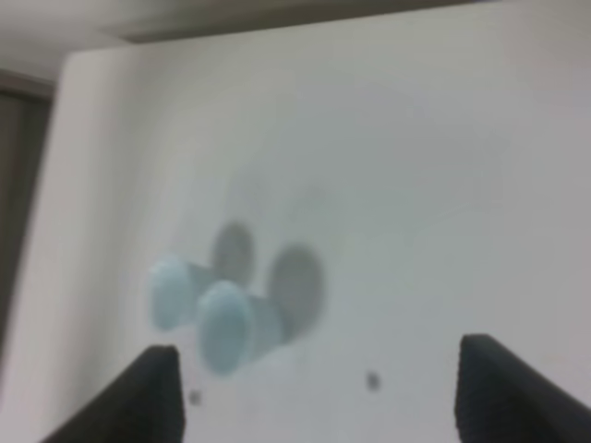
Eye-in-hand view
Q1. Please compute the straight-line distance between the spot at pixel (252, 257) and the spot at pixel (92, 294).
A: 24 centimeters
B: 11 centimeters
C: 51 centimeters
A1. A

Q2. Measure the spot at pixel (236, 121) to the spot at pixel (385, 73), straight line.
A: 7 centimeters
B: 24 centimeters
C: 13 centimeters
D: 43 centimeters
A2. C

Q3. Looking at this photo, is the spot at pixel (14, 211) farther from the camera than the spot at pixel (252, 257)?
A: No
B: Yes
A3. B

